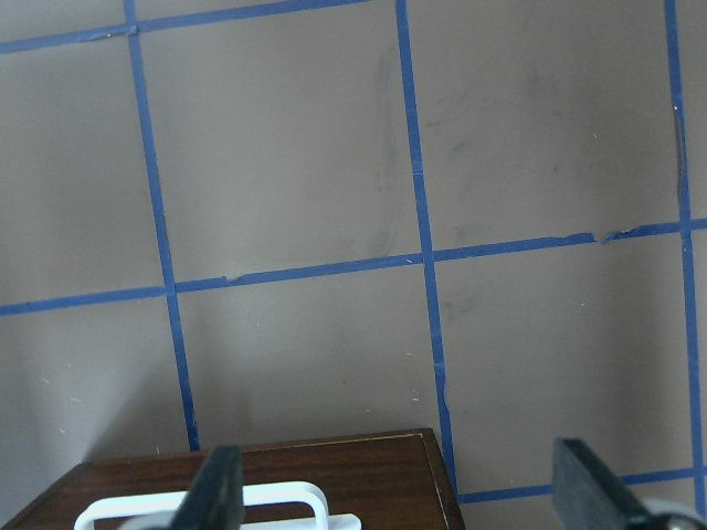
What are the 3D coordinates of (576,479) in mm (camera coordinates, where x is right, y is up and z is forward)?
(55, -56, 130)

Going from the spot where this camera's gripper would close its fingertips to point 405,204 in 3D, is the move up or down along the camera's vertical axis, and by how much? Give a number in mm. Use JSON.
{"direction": "up", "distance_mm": 113}

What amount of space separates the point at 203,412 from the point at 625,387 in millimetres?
408

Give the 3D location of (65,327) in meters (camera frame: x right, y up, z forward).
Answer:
(-0.284, -0.063, 0.493)

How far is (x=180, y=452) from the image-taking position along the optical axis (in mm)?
502

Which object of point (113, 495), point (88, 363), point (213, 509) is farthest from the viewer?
point (88, 363)

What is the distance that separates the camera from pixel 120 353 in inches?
19.45

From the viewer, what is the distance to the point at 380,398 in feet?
1.618

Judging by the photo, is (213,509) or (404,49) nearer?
(213,509)

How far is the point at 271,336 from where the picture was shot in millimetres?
490

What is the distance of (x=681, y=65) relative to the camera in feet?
1.505

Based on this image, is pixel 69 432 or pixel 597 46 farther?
pixel 69 432

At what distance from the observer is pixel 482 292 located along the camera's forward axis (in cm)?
48.2

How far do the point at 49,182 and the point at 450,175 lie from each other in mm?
376

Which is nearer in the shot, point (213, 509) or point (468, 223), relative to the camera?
point (213, 509)

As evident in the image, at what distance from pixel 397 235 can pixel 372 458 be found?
200mm

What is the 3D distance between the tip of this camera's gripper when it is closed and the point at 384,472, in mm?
281

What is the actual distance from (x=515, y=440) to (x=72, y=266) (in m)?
0.457

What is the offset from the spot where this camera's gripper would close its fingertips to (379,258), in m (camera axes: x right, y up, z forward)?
(0.008, 0.063, 0.321)

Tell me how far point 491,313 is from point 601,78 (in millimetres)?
235

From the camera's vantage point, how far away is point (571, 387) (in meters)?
0.489

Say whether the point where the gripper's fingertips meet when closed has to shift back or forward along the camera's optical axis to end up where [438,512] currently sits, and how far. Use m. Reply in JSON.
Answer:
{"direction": "forward", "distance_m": 0.192}

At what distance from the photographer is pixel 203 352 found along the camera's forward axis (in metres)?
0.492

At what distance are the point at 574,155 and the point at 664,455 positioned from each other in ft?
0.996

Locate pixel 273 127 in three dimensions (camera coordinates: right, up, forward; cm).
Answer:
(-8.0, 12.4, 47.1)

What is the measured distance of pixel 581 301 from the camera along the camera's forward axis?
48.1 cm

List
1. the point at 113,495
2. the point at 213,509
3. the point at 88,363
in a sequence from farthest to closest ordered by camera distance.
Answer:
the point at 88,363
the point at 113,495
the point at 213,509
